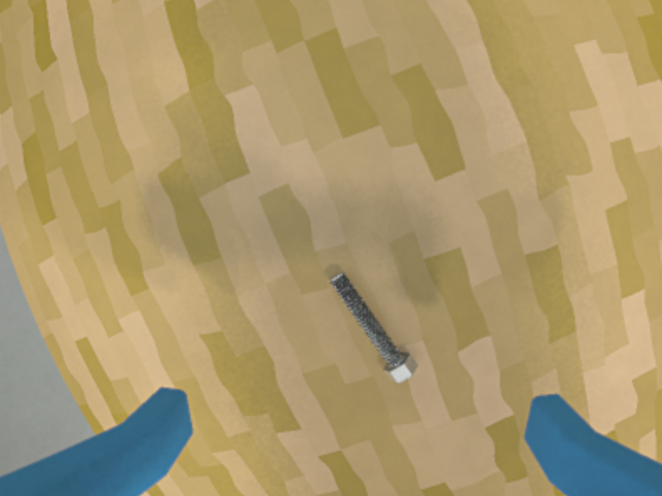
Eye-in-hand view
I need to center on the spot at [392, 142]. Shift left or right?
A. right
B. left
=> A. right
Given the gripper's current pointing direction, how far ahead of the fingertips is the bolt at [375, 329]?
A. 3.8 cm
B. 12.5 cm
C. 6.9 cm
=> C. 6.9 cm
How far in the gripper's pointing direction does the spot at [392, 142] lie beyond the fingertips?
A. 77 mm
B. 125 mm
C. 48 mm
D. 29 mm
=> A. 77 mm
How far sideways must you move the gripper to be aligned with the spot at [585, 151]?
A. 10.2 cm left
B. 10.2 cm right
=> B. 10.2 cm right
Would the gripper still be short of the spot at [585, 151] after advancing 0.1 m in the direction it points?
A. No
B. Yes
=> A. No
